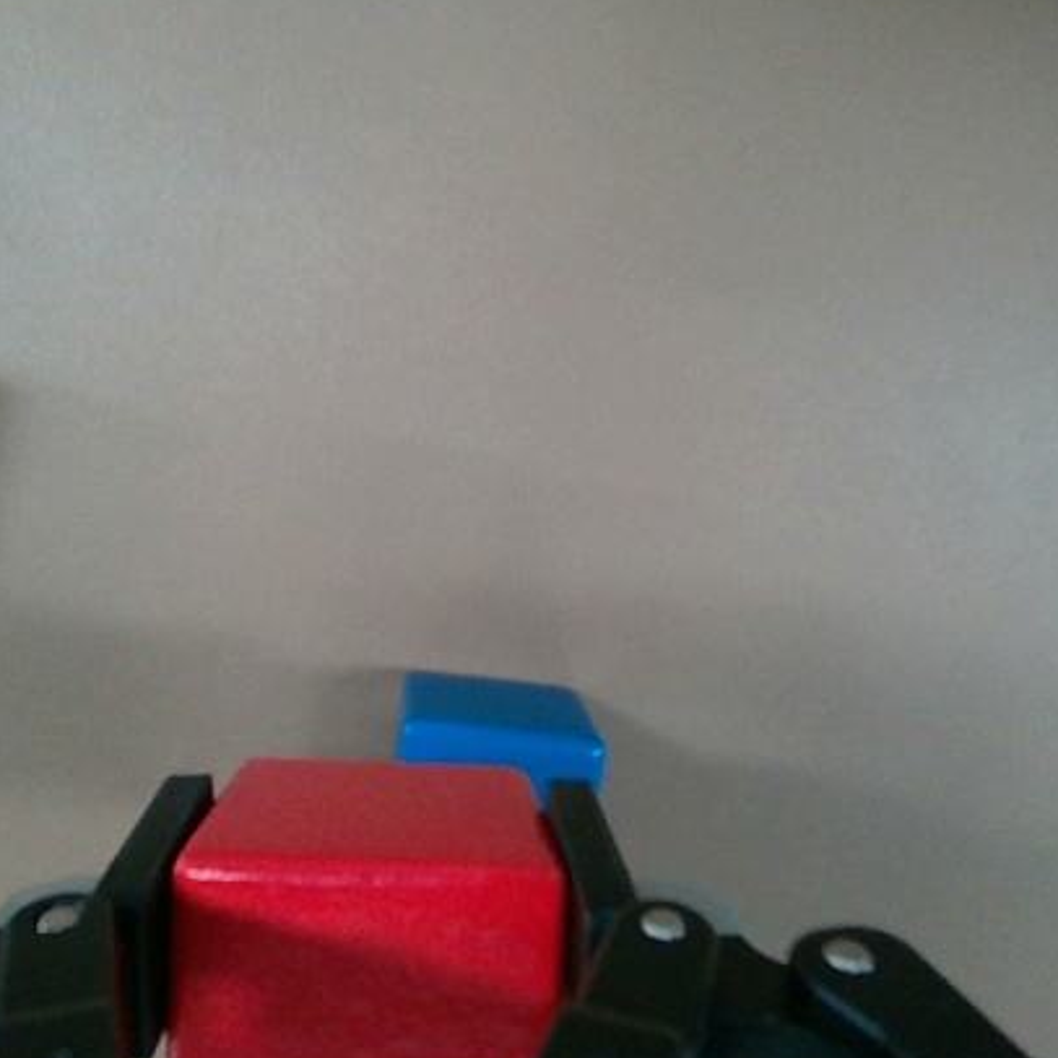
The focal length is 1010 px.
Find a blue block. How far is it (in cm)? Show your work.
Location: (531, 726)
Opposite edges: (402, 725), (603, 749)
Size in the image = sqrt((603 - 402)^2 + (749 - 725)^2) = 202 px
Actual size: about 4.9 cm
Depth = focal length * actual size / size in the image = 1010 * 4.9 / 202 = 24.5 cm
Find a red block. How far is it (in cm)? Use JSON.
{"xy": [370, 921], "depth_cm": 13.3}
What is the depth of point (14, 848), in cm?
29.0
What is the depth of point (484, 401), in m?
0.285
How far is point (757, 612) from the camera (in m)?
0.290
